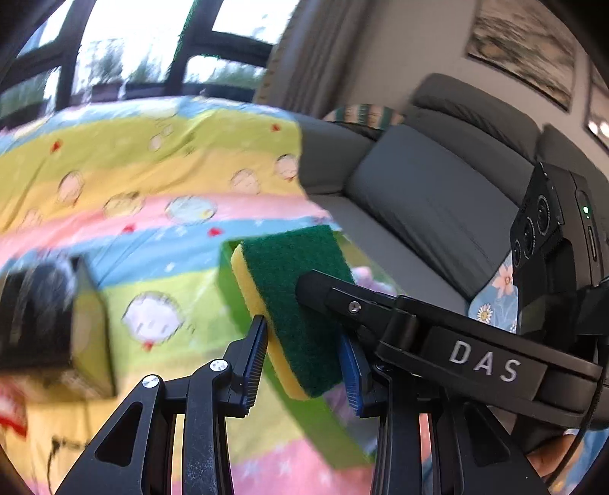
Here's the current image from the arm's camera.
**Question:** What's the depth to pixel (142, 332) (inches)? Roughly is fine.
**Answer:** I'd estimate 9 inches.

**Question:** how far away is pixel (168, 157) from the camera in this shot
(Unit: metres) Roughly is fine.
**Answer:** I'd estimate 0.42 metres.

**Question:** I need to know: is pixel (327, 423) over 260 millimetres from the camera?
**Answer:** no

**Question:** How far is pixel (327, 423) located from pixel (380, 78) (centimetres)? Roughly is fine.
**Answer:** It's about 141 centimetres.

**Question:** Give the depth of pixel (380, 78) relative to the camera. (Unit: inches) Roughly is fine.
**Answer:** Approximately 37 inches.

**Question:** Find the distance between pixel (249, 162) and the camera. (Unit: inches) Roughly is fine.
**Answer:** It's roughly 21 inches from the lens.

